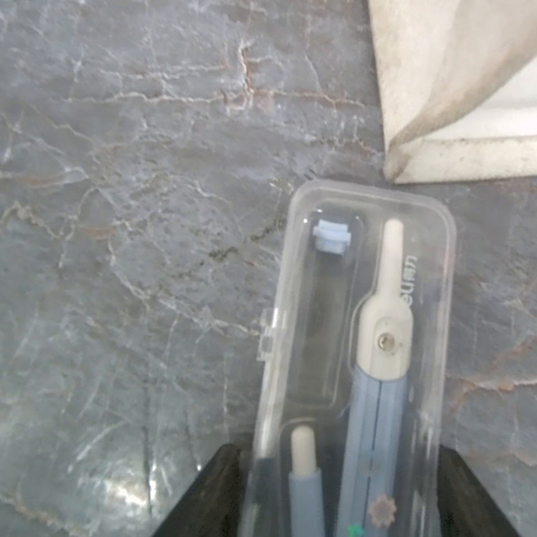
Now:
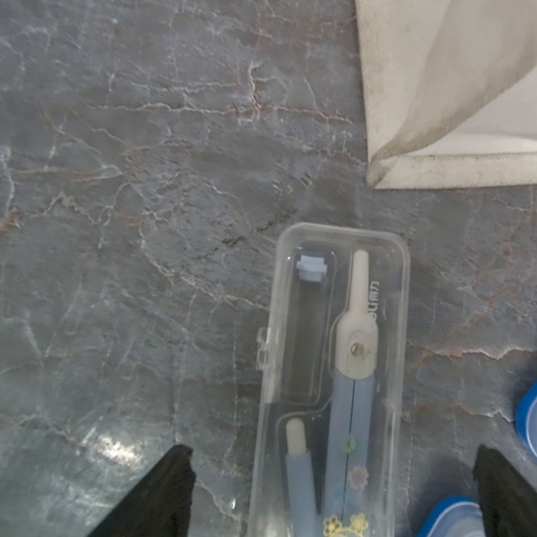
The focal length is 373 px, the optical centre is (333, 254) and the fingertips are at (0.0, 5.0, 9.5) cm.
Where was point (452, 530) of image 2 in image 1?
out of view
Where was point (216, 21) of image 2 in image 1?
out of view
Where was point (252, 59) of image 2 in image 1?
[243, 37]
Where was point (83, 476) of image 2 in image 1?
out of view
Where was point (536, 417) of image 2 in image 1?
out of view
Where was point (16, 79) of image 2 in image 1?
out of view
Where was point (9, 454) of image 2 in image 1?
out of view
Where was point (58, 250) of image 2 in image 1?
[11, 271]
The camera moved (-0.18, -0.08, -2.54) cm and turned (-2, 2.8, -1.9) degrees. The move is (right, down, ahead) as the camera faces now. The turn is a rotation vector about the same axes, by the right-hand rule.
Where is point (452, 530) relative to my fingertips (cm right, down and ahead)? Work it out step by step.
Same point in image 1: out of view, so can't triangulate
Depth ≈ 11.7 cm
Right of the camera ≈ 3.7 cm
Down from the camera ≈ 8.1 cm
From the fingertips = (right, down, depth) − fingertips = (3.7, 8.1, 11.7) − (0.0, 5.0, 9.5) = (3.7, 3.1, 2.2) cm
Between the fingers? no
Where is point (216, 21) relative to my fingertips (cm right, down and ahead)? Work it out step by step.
Same point in image 1: out of view, so can't triangulate
Depth ≈ 13.9 cm
Right of the camera ≈ -4.4 cm
Down from the camera ≈ -8.1 cm
From the fingertips = (right, down, depth) − fingertips = (-4.4, -8.1, 13.9) − (0.0, 5.0, 9.5) = (-4.4, -13.1, 4.4) cm
Between the fingers? no
